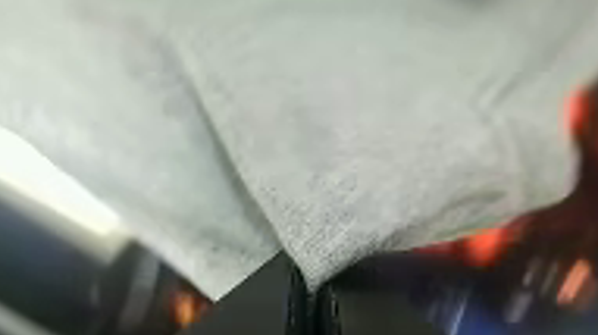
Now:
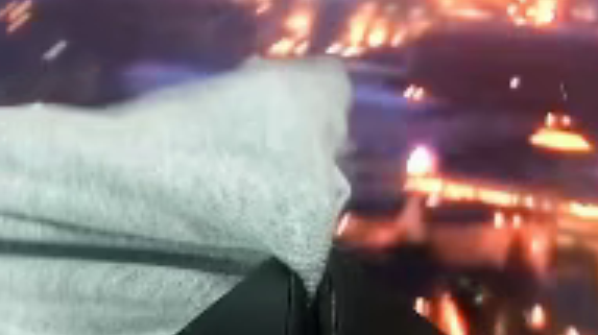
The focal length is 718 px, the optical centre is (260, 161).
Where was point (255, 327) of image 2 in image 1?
on the gripper
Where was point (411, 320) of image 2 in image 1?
on the gripper
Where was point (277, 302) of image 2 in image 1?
on the gripper
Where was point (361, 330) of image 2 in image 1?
on the gripper
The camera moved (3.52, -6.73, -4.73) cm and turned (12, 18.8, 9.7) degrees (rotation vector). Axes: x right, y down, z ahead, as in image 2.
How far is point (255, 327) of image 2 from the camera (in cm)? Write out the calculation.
Match in image 1: it moves with the camera, so can't triangulate
Depth by eye ≈ 12.0 cm
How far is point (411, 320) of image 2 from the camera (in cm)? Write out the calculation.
Match in image 1: it moves with the camera, so can't triangulate
Depth by eye ≈ 12.4 cm
